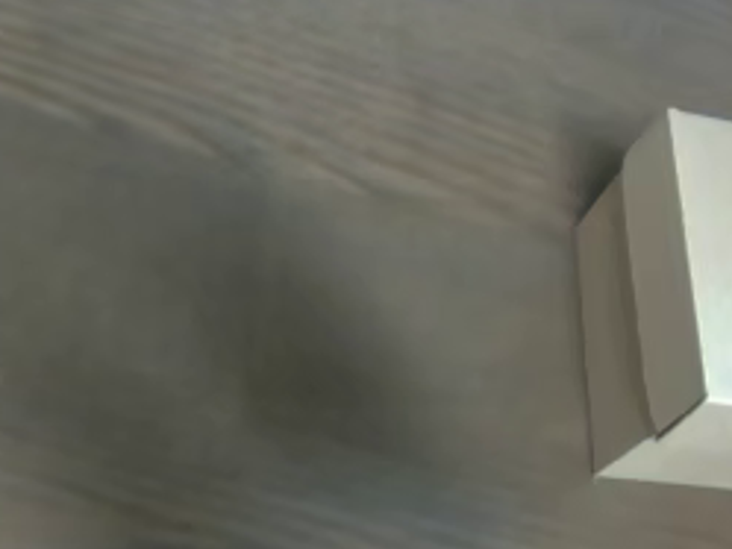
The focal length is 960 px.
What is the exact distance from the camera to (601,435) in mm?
427

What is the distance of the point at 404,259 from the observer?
0.459 metres

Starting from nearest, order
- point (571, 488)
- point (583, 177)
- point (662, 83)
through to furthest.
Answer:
point (571, 488), point (583, 177), point (662, 83)

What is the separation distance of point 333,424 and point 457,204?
0.136 metres

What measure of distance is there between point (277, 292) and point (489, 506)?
0.441 feet

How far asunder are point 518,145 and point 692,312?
179 millimetres

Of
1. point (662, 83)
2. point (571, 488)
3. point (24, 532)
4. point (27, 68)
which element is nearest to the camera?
point (24, 532)

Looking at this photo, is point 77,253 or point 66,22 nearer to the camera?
point 77,253

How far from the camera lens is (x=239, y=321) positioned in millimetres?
424

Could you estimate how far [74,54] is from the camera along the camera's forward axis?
475mm

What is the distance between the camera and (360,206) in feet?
1.537

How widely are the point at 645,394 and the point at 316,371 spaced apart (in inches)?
5.55

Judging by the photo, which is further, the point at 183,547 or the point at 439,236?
the point at 439,236

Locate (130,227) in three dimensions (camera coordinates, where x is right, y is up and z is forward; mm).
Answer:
(-106, 21, 435)

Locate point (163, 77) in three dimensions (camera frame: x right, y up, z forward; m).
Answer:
(-0.100, 0.097, 0.480)

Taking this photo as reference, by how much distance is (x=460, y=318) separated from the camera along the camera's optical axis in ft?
1.477

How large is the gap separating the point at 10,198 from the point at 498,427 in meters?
0.240

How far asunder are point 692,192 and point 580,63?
188 millimetres

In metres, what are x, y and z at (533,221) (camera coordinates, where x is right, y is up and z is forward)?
(0.085, 0.026, 0.487)

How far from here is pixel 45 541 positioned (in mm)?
362

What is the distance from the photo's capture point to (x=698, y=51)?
57.8 cm

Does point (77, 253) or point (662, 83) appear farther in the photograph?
point (662, 83)

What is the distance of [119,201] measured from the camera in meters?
0.440
